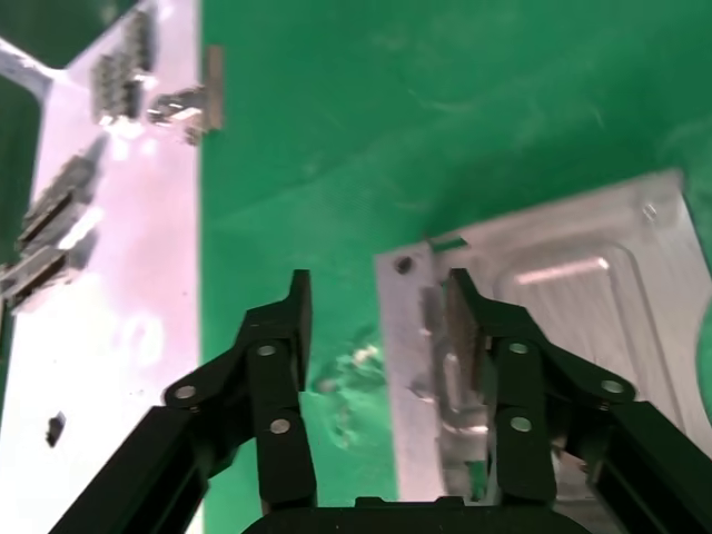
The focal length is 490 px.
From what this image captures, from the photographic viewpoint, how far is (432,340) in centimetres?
18.9

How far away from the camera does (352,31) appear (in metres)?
0.287

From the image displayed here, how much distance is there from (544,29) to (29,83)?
2.892 feet

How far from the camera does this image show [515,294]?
193 mm

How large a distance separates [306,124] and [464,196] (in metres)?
0.114

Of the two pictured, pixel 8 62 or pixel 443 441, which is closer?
pixel 443 441

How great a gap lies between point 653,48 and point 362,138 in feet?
0.439

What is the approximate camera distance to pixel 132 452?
3.49 inches

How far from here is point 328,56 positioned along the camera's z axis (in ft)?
0.957

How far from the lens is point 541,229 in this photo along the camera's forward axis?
0.195 metres

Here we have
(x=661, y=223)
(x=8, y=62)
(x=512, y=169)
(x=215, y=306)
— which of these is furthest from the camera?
(x=8, y=62)

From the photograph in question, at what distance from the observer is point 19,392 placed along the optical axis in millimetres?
608

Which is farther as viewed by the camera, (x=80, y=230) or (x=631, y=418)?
(x=80, y=230)

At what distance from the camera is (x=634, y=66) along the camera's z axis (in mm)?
197

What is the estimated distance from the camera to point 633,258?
0.575ft

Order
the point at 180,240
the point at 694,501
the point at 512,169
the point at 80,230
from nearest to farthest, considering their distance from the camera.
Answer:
the point at 694,501 < the point at 512,169 < the point at 180,240 < the point at 80,230

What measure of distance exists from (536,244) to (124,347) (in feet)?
1.523

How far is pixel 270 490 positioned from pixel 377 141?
0.203m

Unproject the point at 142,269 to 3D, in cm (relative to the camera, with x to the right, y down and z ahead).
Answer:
(-23.8, 0.3, 53.5)

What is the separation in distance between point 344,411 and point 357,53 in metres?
0.198

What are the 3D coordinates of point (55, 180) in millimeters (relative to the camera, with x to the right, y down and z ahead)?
(-416, -119, 658)

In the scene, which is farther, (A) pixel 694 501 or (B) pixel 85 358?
(B) pixel 85 358

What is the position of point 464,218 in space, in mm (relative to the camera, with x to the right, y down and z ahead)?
(48, -21, 216)
